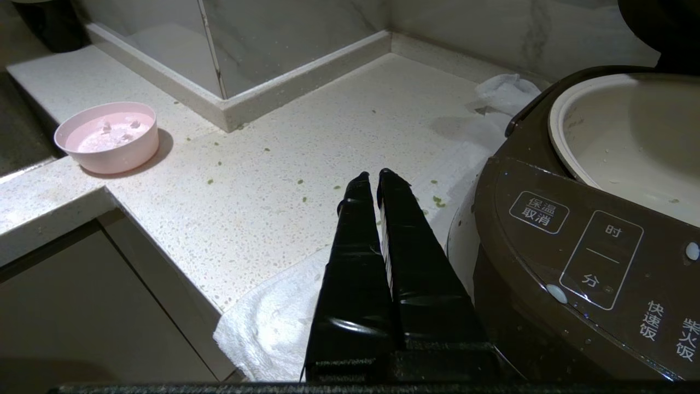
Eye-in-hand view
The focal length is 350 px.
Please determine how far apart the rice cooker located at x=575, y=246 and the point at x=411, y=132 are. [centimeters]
40.8cm
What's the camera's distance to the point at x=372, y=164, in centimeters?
47.7cm
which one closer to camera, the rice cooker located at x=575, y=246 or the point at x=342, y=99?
the rice cooker located at x=575, y=246
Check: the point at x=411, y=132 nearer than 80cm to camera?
yes
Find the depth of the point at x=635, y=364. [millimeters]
114mm
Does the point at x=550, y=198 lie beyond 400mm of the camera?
no
